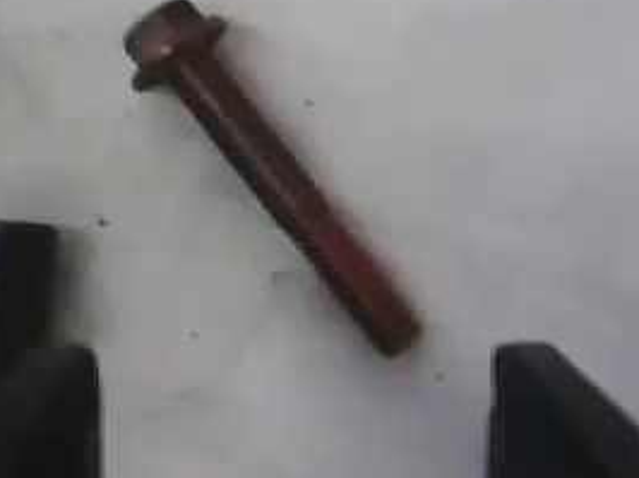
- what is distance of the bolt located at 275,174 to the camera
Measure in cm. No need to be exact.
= 20
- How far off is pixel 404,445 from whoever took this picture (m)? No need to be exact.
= 0.21
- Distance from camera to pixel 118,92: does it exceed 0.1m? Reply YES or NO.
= YES
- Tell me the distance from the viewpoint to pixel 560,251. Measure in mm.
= 206
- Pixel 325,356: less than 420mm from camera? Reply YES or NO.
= YES
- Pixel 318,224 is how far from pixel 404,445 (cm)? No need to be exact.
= 4
